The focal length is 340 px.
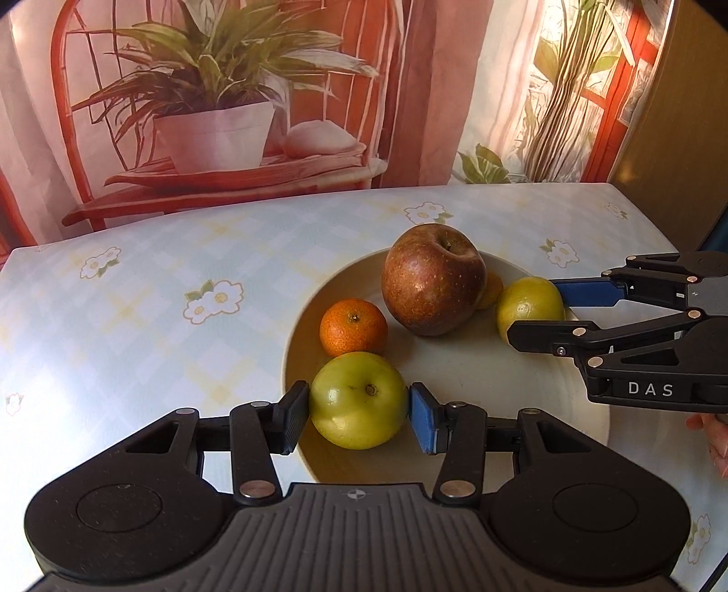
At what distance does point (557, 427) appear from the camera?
0.260 ft

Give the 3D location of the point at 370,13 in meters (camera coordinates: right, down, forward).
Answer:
(0.014, -0.308, 0.259)

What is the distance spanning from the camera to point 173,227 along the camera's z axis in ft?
0.899

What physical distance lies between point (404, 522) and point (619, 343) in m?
0.130

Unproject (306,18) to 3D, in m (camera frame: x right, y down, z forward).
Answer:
(-0.051, -0.291, 0.250)

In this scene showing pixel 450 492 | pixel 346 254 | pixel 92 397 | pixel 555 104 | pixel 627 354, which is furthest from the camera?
pixel 555 104

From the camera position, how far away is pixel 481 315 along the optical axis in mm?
222

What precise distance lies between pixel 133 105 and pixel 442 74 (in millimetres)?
368

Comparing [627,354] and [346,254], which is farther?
[346,254]

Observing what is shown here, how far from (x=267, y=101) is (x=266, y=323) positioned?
260 millimetres

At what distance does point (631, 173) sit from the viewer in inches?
19.17

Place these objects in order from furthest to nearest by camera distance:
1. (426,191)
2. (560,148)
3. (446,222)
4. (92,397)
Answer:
(560,148), (426,191), (446,222), (92,397)

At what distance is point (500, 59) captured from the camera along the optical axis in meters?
0.330

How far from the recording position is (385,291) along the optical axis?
0.653 ft

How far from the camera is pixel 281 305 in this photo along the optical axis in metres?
0.226

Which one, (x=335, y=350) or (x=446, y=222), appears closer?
(x=335, y=350)

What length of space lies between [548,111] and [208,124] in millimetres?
481

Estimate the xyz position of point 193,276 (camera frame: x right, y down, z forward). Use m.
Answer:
(-0.124, -0.023, 0.237)

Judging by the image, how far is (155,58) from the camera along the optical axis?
233 mm

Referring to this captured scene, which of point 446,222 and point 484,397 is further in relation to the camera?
point 446,222

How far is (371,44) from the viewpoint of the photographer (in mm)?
290

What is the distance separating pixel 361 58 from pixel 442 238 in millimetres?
264

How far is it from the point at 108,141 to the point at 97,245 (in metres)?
0.147
